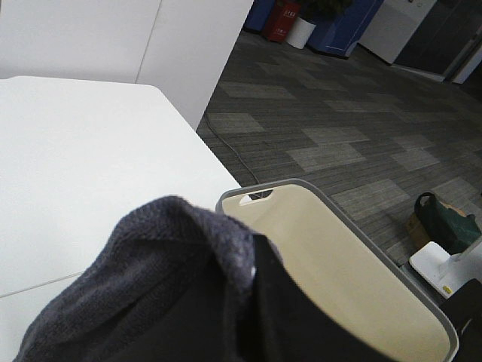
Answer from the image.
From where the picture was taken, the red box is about 207.2 inches away.
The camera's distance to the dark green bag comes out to 100.1 inches.
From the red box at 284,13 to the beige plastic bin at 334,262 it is 202.6 inches.
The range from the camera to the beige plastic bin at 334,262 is 27.0 inches.
